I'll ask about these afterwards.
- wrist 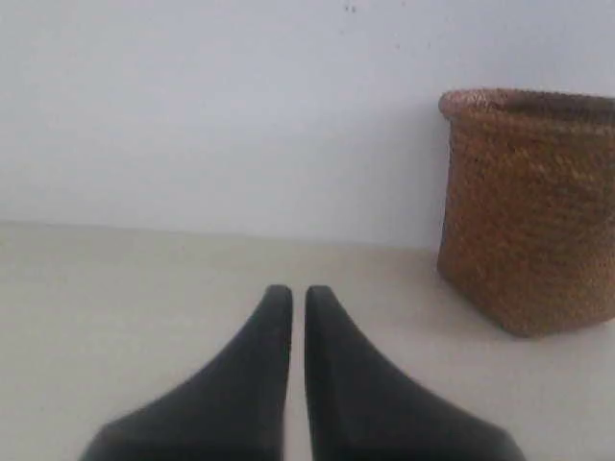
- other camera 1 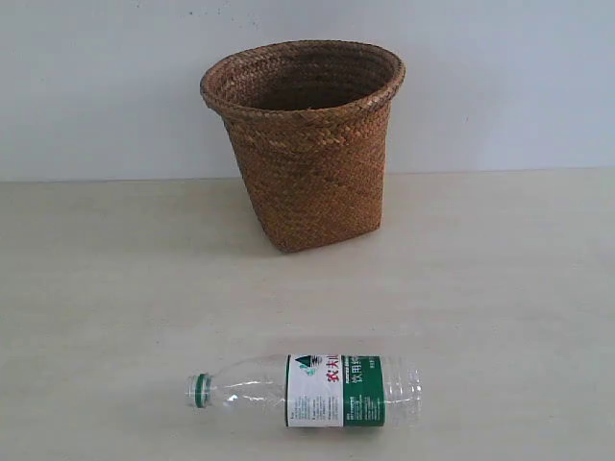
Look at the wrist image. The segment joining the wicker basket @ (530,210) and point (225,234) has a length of 41 cm.
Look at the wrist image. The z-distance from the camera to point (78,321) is 50 cm.
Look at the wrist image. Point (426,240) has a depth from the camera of 70 cm.
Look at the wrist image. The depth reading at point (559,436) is 38 cm.
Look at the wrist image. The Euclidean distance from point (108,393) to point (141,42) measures 43 cm.
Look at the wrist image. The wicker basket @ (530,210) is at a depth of 47 cm.
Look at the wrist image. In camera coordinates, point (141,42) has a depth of 62 cm.
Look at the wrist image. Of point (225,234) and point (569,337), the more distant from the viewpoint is point (225,234).
